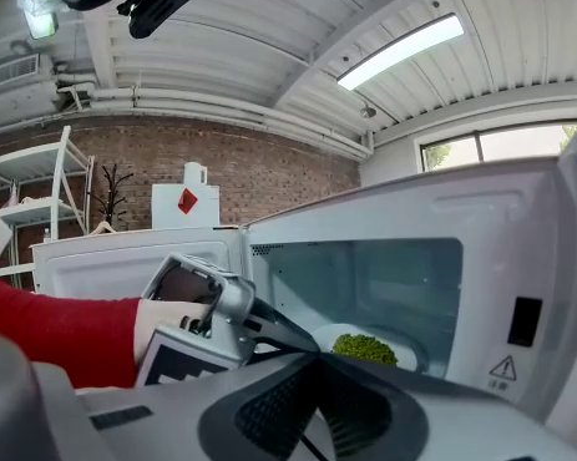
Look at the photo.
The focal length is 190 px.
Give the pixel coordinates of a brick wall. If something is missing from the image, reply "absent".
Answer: (273, 162)
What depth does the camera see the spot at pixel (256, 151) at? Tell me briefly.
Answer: Somewhere near 236 centimetres.
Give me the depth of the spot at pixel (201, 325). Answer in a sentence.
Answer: The camera is 13 centimetres from the spot at pixel (201, 325).
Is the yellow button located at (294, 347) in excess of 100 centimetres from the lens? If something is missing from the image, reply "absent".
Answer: absent
